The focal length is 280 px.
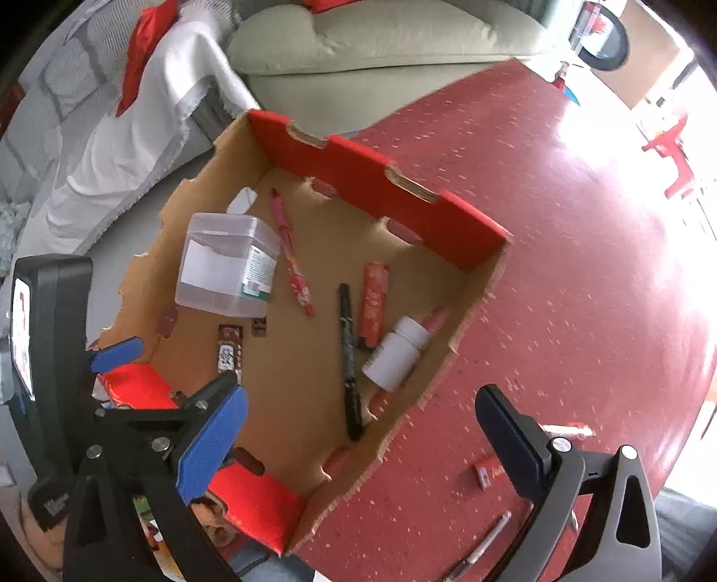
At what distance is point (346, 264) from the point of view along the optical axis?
0.244 m

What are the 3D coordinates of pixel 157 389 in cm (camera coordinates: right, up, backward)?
(-20.9, -8.6, -21.9)

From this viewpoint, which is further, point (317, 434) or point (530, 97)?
point (530, 97)

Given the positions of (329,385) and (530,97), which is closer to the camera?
(329,385)

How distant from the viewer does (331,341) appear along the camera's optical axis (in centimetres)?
23.6

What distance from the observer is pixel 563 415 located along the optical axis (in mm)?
212

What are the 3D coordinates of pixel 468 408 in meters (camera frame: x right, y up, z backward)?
(0.097, -0.092, -0.224)

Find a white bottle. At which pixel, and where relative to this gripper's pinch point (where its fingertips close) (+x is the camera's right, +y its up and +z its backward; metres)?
(397, 353), offset (0.026, 0.001, -0.075)

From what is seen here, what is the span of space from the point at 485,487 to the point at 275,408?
217mm

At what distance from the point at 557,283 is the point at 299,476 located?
0.319 m

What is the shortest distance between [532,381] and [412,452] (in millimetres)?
132

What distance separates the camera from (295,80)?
1.702 ft

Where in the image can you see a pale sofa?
(381, 35)

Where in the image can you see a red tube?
(371,305)

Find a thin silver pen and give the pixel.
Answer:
(488, 537)

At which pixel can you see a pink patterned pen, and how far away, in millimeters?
[291,255], 247 millimeters

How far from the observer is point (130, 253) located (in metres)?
0.804

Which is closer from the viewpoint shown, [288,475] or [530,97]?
[288,475]

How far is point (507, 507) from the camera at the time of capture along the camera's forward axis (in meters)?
0.203

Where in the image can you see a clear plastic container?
(223,268)

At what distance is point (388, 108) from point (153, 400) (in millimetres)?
853

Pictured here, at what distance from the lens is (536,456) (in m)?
0.062

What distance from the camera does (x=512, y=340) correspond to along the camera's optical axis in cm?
22.9
